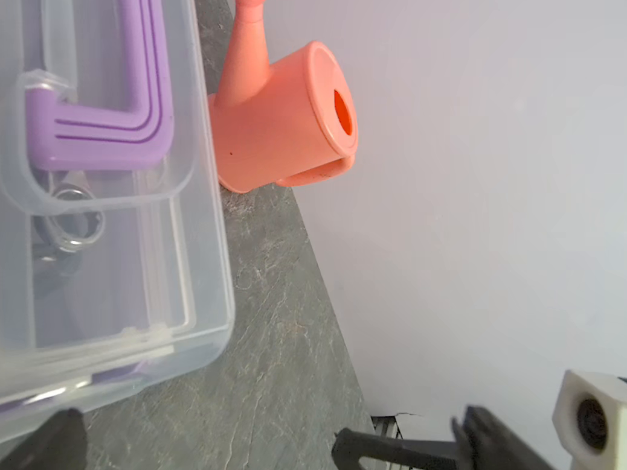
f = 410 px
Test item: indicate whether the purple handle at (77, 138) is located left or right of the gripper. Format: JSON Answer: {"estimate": "left"}
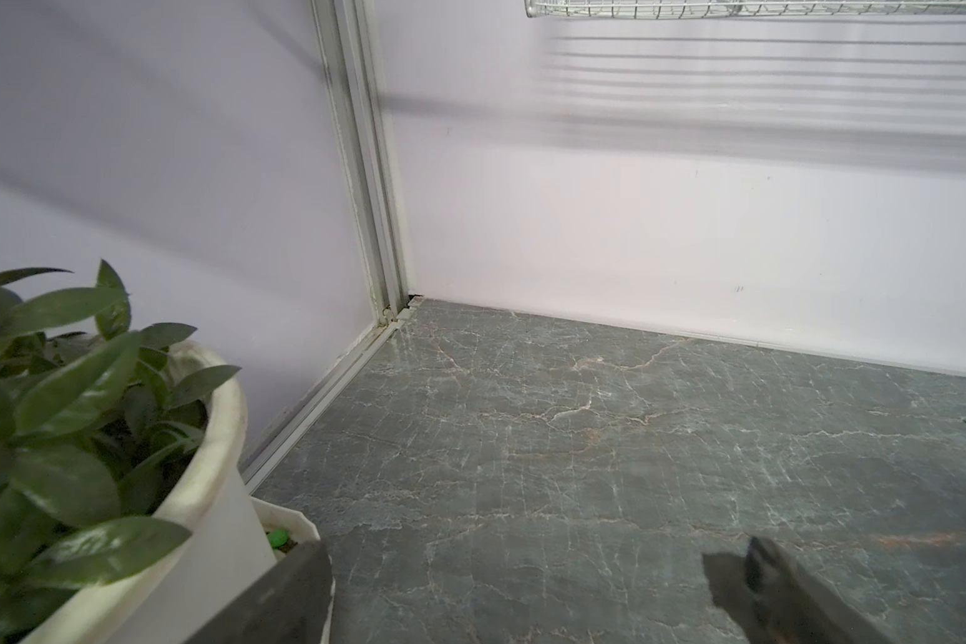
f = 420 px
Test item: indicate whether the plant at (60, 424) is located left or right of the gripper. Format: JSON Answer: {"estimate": "left"}
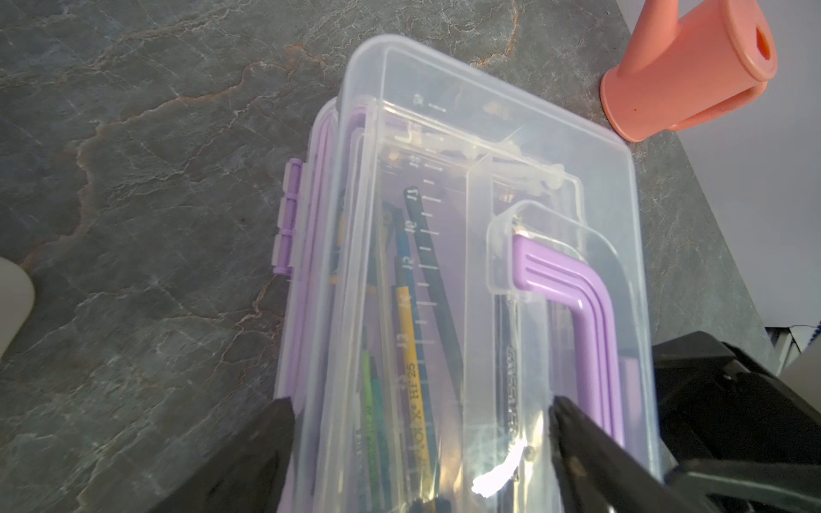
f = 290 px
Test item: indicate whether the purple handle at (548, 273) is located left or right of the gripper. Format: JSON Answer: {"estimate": "right"}
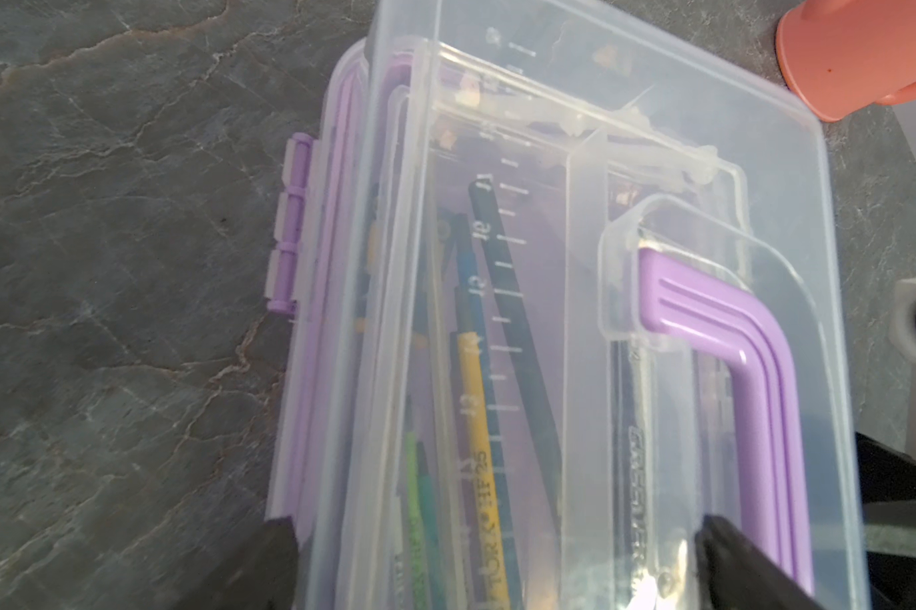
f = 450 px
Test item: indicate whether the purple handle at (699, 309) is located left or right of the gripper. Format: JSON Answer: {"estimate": "right"}
